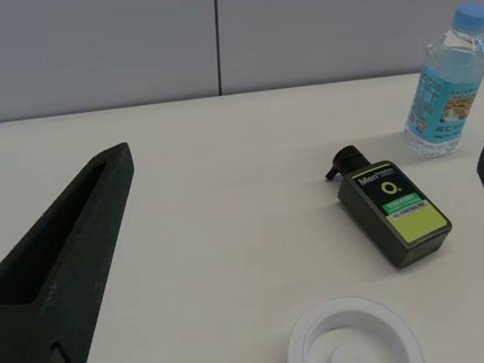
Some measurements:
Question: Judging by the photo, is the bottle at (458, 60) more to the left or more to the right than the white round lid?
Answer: Right

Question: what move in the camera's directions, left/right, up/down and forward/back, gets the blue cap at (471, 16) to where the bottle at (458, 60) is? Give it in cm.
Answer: Left 0 centimeters, down 4 centimeters, forward 2 centimeters

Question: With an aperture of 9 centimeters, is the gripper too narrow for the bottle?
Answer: No

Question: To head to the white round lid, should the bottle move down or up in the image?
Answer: Down

